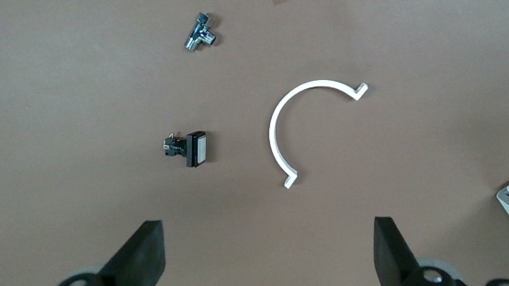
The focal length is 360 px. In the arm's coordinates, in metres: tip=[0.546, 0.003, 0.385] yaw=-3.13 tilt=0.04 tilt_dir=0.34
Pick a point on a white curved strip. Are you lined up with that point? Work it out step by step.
White curved strip: at (356, 94)
Going straight down, the gripper lands at: (296, 105)
Gap right in the image: about 0.091 m
Gap up in the image: about 0.018 m
Image right, in the arm's axes = (cos(yaw), sin(yaw)) = (cos(-3.13), sin(-3.13)) = (-1.000, -0.012)
Image up, in the arm's axes = (-sin(yaw), cos(yaw)) = (0.012, -1.000)
Move = gap right * image right + gap up * image up = 0.091 * (-1.000, -0.012) + 0.018 * (0.012, -1.000) = (-0.091, -0.019) m
Goal = tip + move = (0.546, 0.003) + (-0.091, -0.019) = (0.455, -0.016) m
Length of the move = sqrt((-0.091)^2 + (-0.019)^2) = 0.093 m
Lined up (within 0.02 m)? 0.093 >= 0.02, so no
